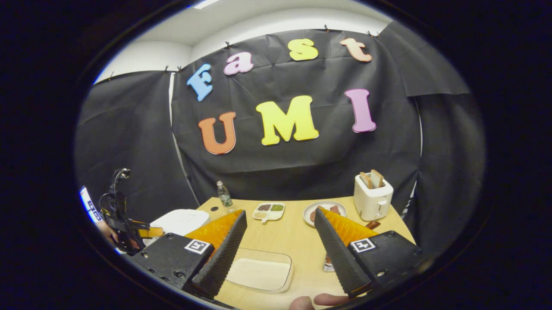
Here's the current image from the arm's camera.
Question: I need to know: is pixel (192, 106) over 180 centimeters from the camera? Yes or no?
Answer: No

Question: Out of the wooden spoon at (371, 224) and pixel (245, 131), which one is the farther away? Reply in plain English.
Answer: In this photo, of the wooden spoon at (371, 224) and pixel (245, 131), the more distant one is pixel (245, 131).

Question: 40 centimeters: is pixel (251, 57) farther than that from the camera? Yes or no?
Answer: Yes

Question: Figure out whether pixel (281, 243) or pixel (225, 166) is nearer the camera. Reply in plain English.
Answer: When pixel (225, 166) and pixel (281, 243) are compared by distance to the camera, the closer is pixel (281, 243).

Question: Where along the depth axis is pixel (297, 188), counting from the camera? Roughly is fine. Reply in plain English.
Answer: From the viewpoint of this photo, pixel (297, 188) is 89 centimeters away.

